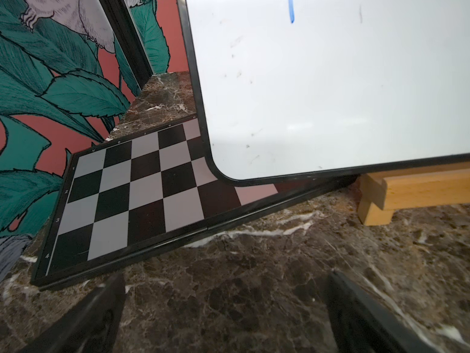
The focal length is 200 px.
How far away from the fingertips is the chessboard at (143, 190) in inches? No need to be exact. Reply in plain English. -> The fingertips are 5 inches from the chessboard at (143, 190).
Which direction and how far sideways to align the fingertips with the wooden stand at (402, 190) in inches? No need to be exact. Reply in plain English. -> Roughly 4 inches right.
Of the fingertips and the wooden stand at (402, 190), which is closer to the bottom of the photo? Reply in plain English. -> The fingertips are nearer the bottom of the photo than the wooden stand at (402, 190).
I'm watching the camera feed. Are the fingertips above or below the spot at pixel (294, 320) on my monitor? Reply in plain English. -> In the picture, the fingertips are above the spot at pixel (294, 320).
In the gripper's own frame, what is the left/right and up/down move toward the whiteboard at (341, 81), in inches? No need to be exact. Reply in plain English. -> The in-plane displacement from the gripper axis to the whiteboard at (341, 81) amounts to 3 inches right and 3 inches up.
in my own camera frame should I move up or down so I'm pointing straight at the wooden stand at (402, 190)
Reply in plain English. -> Shift up.
